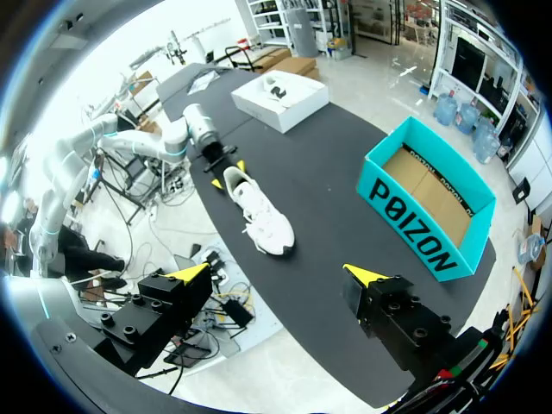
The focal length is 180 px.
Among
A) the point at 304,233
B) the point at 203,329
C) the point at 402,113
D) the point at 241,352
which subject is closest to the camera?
the point at 304,233

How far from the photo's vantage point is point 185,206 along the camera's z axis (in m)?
1.661

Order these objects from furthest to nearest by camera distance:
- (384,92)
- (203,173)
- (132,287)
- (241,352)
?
(384,92) → (132,287) → (241,352) → (203,173)

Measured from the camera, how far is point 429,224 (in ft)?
0.979

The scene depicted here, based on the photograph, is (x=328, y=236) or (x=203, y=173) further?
(x=203, y=173)

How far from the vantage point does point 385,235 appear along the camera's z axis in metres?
0.444

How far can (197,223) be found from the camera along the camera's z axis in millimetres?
1543

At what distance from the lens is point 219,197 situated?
62.9 cm

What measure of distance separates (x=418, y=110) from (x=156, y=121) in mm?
4560

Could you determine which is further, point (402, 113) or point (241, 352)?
point (402, 113)

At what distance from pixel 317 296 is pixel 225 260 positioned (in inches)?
36.13

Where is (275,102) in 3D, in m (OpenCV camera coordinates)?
(-0.010, -0.503, 0.811)

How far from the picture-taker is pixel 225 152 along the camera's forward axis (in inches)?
23.30

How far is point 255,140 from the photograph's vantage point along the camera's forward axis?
0.712 meters

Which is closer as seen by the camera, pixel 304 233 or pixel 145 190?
pixel 304 233

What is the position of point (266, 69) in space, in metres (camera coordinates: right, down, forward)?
(-0.150, -1.903, 2.090)

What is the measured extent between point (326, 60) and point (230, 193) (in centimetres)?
346.3

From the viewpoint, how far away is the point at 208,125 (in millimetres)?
598

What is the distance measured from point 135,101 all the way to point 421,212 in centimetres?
530.7

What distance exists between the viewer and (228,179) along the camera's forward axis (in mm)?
520

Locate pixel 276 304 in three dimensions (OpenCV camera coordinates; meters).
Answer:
(-0.003, 0.271, 0.435)

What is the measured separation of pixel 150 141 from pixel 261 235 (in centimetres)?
59.8

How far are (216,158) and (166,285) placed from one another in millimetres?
585
